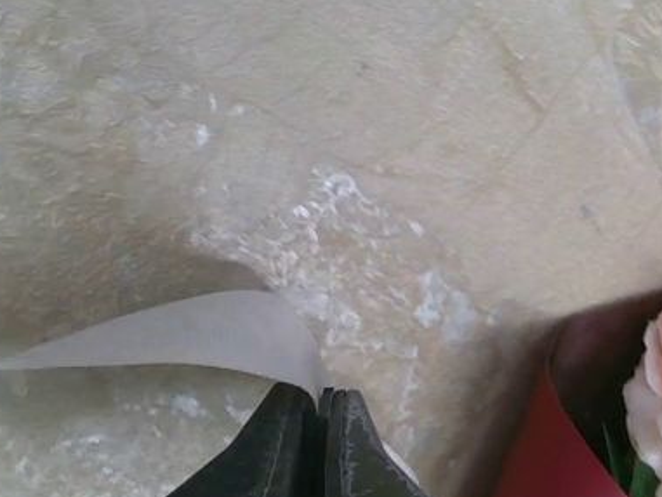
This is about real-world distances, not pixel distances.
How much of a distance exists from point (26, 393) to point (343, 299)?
65mm

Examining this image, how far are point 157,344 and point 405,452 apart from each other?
6.9cm

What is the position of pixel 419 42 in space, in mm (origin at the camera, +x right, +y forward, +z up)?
(18, 151, 41)

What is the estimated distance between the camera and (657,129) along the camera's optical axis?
18.1 centimetres

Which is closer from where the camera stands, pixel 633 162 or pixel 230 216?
pixel 230 216

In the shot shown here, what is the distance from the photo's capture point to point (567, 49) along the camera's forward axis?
164 millimetres

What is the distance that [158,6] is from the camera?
131mm

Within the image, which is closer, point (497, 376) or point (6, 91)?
point (6, 91)

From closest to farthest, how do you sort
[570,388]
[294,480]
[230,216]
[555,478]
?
[294,480]
[230,216]
[555,478]
[570,388]

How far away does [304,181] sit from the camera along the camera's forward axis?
15.0 cm

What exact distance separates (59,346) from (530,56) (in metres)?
0.11

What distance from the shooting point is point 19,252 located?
13.3 centimetres

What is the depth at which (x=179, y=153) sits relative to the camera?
13.9 centimetres

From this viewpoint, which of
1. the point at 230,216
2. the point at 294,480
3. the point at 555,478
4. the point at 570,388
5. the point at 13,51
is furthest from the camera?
the point at 570,388

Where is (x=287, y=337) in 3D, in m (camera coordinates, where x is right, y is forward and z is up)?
(-0.009, 0.157, -0.019)

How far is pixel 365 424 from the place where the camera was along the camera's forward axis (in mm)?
114

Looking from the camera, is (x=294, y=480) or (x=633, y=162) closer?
(x=294, y=480)

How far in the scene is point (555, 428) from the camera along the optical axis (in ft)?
0.56

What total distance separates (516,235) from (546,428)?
0.05 m

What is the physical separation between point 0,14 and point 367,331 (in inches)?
3.66

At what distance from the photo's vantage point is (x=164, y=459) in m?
0.15

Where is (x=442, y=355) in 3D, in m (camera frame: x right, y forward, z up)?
(0.026, 0.175, -0.025)

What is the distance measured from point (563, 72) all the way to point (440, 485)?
104 mm
